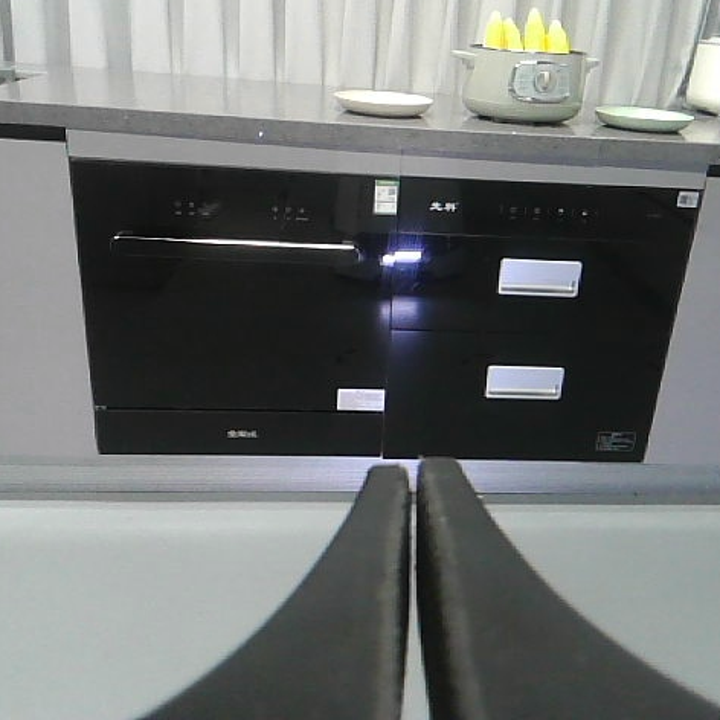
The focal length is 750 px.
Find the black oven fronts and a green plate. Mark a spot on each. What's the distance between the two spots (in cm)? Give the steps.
Black oven fronts: pixel (228, 310), depth ≈ 146.8 cm
Green plate: pixel (644, 119), depth ≈ 146.9 cm
Gap across the image ≈ 89.1 cm
Depth gap = 146.9 - 146.8 = 0.1 cm
Distance = sqrt(gap across the image^2 + depth gap^2) = sqrt(89.1^2 + 0.1^2) = 89.1 cm
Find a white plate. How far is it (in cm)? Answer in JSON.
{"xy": [383, 104], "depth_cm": 142.0}
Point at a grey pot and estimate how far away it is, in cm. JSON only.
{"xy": [525, 83], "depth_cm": 142.6}
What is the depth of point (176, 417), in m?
1.555
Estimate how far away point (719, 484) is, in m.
1.746
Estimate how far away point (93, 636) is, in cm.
126.7
